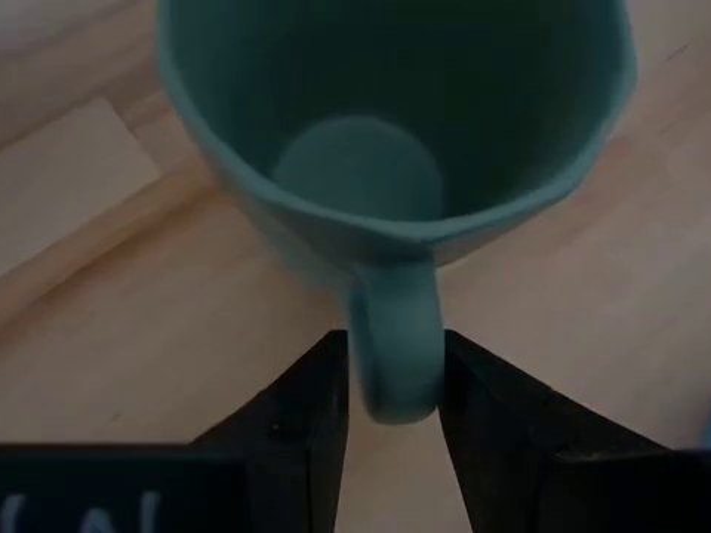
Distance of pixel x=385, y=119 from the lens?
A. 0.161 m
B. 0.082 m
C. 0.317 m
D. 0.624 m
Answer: A
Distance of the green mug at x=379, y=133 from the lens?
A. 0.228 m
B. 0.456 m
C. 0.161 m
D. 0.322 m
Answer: C
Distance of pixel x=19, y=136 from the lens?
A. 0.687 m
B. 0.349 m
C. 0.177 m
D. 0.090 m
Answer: C
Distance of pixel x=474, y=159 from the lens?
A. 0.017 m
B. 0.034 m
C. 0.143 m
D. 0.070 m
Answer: C
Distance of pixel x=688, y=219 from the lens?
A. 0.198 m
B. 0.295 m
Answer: A
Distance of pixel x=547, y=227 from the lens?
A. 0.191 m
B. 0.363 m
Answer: A
